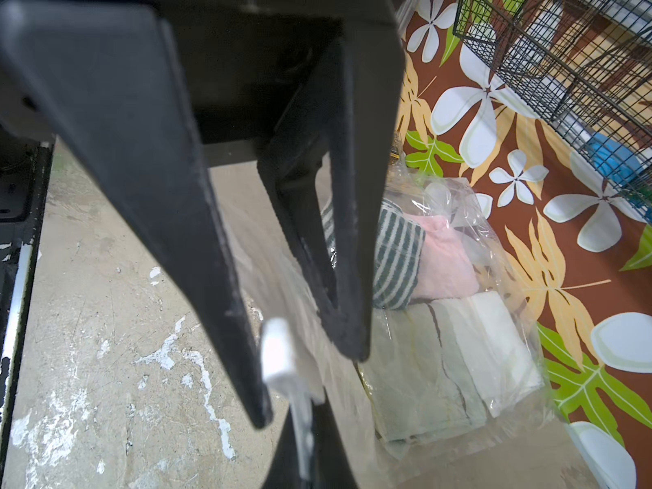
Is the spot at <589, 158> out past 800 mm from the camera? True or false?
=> False.
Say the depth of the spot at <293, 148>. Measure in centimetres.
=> Roughly 8.9 cm.
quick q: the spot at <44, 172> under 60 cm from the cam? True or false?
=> True.
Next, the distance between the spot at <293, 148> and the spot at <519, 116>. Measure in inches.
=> Roughly 23.7 in.
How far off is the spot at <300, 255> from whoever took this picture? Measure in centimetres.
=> Roughly 10.2 cm.
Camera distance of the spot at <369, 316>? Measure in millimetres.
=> Roughly 79 mm.
